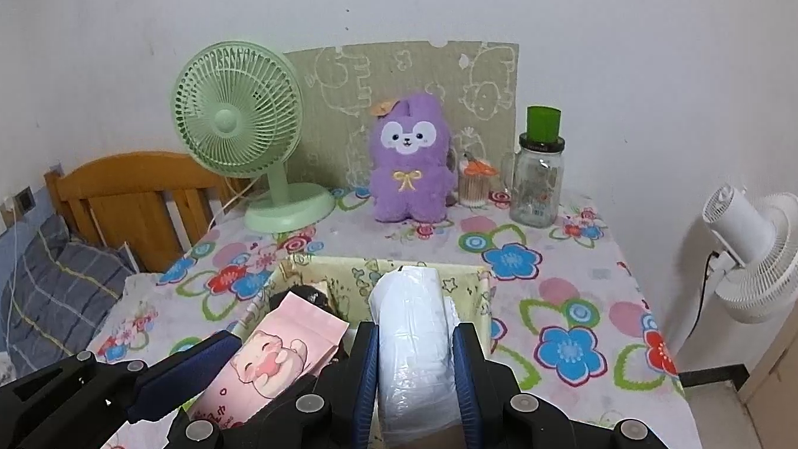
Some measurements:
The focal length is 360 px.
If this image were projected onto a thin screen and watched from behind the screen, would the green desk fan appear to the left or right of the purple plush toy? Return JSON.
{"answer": "right"}

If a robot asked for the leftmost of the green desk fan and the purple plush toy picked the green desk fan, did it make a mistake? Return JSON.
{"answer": "no"}

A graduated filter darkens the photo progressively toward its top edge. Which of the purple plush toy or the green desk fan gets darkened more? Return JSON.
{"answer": "the green desk fan"}

